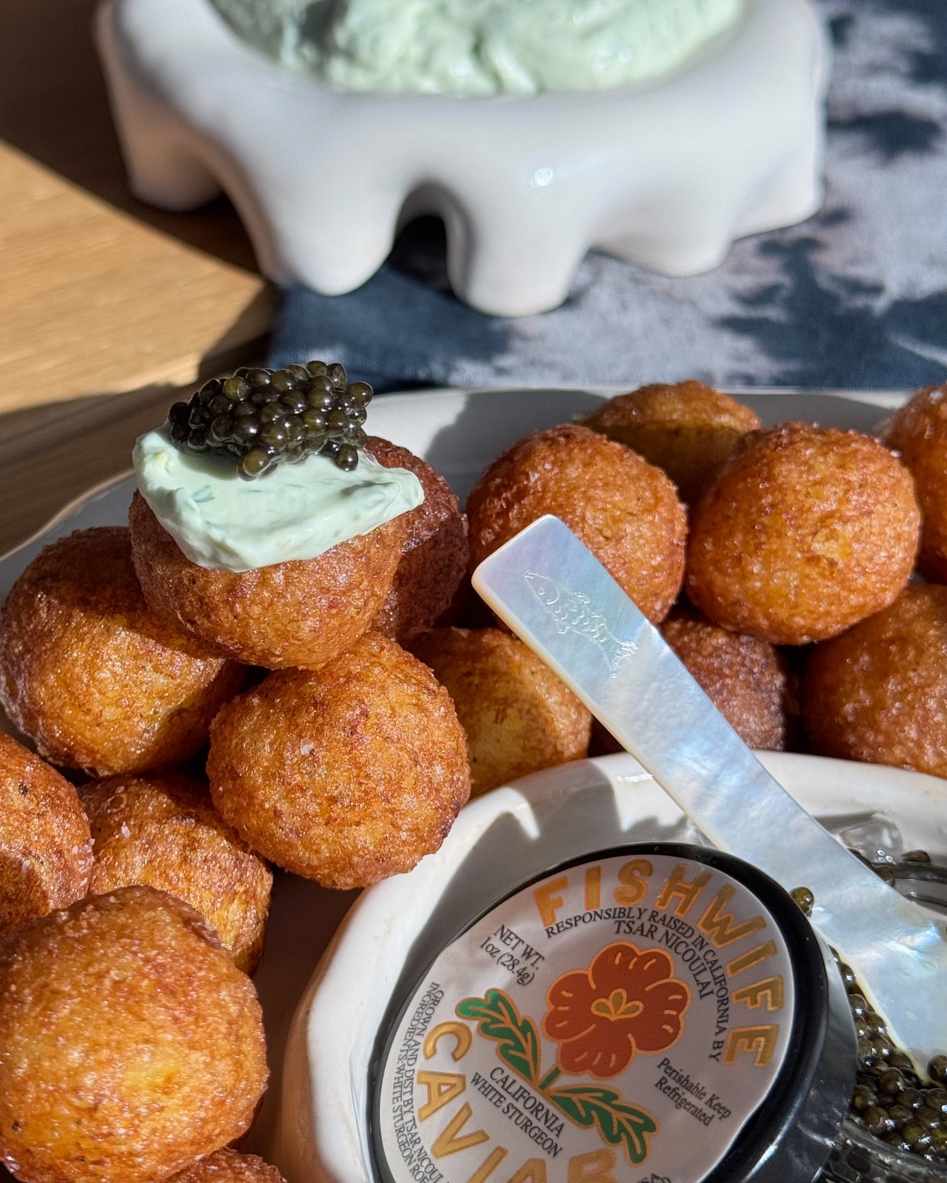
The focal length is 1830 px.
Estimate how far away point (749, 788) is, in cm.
26.6
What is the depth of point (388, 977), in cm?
26.0
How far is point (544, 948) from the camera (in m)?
0.254
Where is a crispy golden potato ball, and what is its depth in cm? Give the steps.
Pixel: (269, 595)
Edges: (141, 585), (382, 600)
Size in the image = sqrt((382 - 141)**2 + (600 - 585)**2) = 241 px
True size ~ 3.2 cm
Distance from the camera = focal length * true size / size in the image = 1830 * 3.2 / 241 = 24.3 cm
